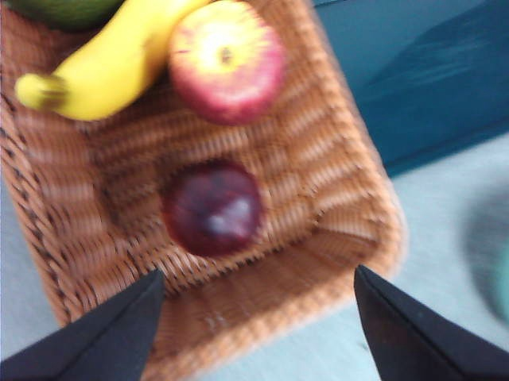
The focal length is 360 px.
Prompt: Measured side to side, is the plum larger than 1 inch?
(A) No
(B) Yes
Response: B

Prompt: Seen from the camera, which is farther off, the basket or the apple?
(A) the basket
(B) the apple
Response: A

